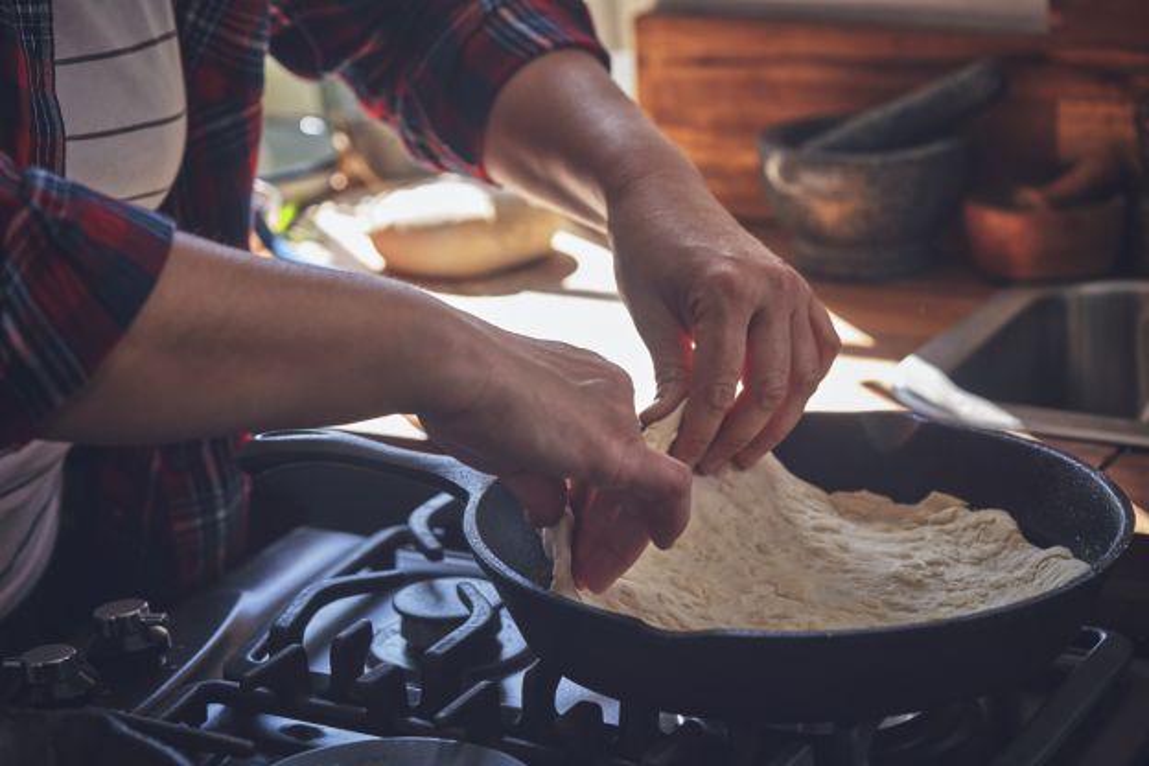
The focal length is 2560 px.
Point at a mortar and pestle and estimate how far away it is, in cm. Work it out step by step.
Location: (875, 177)
Edges: (794, 238), (1004, 81)
Size in the image = sqrt((1004 - 794)^2 + (238 - 81)^2) = 262 px
Physical size ≈ 17.7 cm
Depth = focal length * physical size / size in the image = 2560 * 17.7 / 262 = 172.9 cm
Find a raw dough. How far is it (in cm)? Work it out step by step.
Location: (820, 557)
Edges: (551, 553), (1085, 564)
Size in the image = sqrt((1085 - 551)^2 + (564 - 553)^2) = 534 px
Physical size ≈ 26.2 cm
Depth = focal length * physical size / size in the image = 2560 * 26.2 / 534 = 125.6 cm
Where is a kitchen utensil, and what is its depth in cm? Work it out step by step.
Location: (801, 656)
Edges: (249, 464), (1103, 575)
Size in the image = sqrt((1103 - 249)^2 + (575 - 464)^2) = 861 px
Physical size ≈ 37.7 cm
Depth = focal length * physical size / size in the image = 2560 * 37.7 / 861 = 112.1 cm
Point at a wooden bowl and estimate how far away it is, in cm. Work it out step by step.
Location: (1044, 238)
Edges: (967, 238), (1120, 240)
Size in the image = sqrt((1120 - 967)^2 + (240 - 238)^2) = 153 px
Physical size ≈ 10.1 cm
Depth = focal length * physical size / size in the image = 2560 * 10.1 / 153 = 169.0 cm
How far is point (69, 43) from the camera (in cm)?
129.7
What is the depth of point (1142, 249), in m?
1.711
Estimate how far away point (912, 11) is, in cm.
183.9
